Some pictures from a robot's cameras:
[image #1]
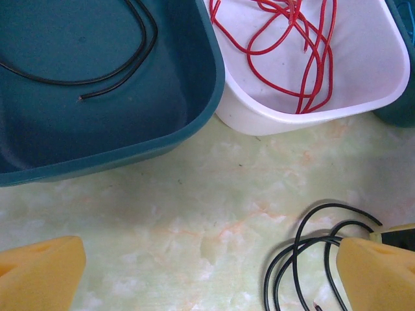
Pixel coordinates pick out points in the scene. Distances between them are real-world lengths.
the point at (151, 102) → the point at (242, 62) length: 9.6 centimetres
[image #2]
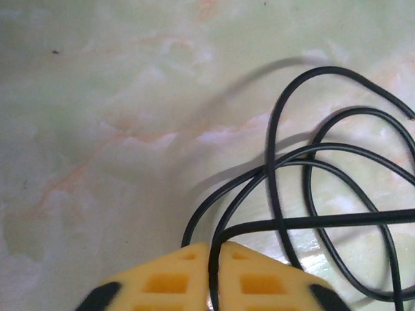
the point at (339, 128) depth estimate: 12.5 centimetres
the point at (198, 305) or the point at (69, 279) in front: the point at (198, 305)
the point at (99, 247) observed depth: 10.7 centimetres
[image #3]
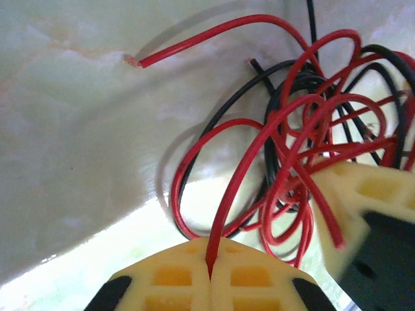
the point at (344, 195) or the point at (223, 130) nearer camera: the point at (344, 195)
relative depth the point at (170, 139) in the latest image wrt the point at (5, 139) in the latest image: 3.2 centimetres
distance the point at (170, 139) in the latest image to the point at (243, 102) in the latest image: 4.5 centimetres
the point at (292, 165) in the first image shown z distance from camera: 22.6 centimetres
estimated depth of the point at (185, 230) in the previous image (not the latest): 11.2 centimetres
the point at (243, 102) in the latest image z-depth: 13.3 centimetres
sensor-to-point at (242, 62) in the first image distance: 23.9 centimetres
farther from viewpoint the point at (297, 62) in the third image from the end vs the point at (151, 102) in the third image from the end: the point at (297, 62) in the third image from the end
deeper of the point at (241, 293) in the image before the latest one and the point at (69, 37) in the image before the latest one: the point at (69, 37) in the image before the latest one
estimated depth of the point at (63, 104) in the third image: 8.9 centimetres
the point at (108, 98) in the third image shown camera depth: 9.7 centimetres
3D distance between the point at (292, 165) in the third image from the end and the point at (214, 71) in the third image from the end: 11.8 centimetres
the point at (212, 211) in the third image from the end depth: 19.9 centimetres
